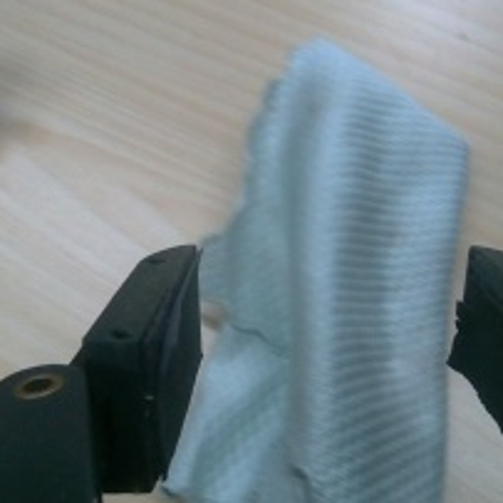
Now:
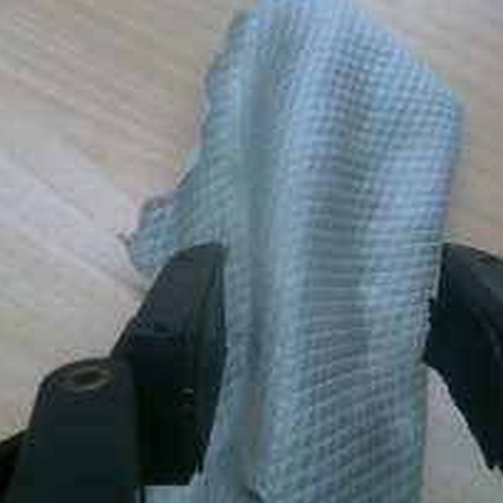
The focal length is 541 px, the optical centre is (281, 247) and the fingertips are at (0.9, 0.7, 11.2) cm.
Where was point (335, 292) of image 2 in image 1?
[362, 308]
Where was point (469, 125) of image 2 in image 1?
[476, 160]
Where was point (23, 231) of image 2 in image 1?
[102, 269]
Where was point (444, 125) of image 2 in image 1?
[452, 162]
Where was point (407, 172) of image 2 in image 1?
[422, 204]
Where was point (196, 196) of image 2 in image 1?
[243, 233]
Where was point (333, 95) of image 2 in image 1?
[354, 144]
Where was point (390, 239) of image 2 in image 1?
[409, 262]
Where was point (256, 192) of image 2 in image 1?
[292, 227]
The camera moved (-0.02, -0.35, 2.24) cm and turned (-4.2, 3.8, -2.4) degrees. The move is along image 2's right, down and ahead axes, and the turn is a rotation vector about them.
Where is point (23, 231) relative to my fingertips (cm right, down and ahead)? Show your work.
In image 1: (102, 269)
Lens distortion: small
With the camera's turn undone = (102, 269) rotated by (4.2, -3.8, 2.4) degrees = (61, 221)
Parallax in x = 61 − 23 = 38 px
Pixels from centre = 61 − 281 = -220 px
Depth = (focal length × move right − pixels from centre × move ahead) ÷ parallax = (541 × (-0.02) − (-220) × 2.24) ÷ 38 = (-10.82 − (-492.8)) ÷ 38 = 481.98 ÷ 38 = 12.7 cm
Right of the camera = (x − centre x) × depth ÷ focal length = (23 − 281) × 12.7 ÷ 541 = -6.1 cm
Down from the camera = (y − centre y) × depth ÷ focal length = (231 − 247) × 12.7 ÷ 541 = -0.4 cm
From the fingertips = (right, down, depth) − fingertips = (-6.1, -0.4, 12.7) − (0.9, 0.7, 11.2) = (-7.0, -1.1, 1.5) cm
Is that point where the fingertips would close? no
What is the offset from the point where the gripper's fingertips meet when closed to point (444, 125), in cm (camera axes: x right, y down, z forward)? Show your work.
In image 1: (452, 162)
Lens distortion: small
With the camera's turn undone = (452, 162) rotated by (4.2, -3.8, 2.4) degrees = (420, 129)
Parallax in x = 420 − 444 = -24 px
Pixels from centre = 420 − 281 = 139 px
Depth = (focal length × move right − pixels from centre × move ahead) ÷ parallax = (541 × (-0.02) − 139 × 2.24) ÷ (-24) = (-10.82 − 311.36) ÷ (-24) = -322.18 ÷ (-24) = 13.4 cm
Right of the camera = (x − centre x) × depth ÷ focal length = (444 − 281) × 13.4 ÷ 541 = 4.0 cm
Down from the camera = (y − centre y) × depth ÷ focal length = (125 − 247) × 13.4 ÷ 541 = -3.0 cm
From the fingertips = (right, down, depth) − fingertips = (4.0, -3.0, 13.4) − (0.9, 0.7, 11.2) = (3.1, -3.7, 2.2) cm
Is that point where the fingertips would close? no
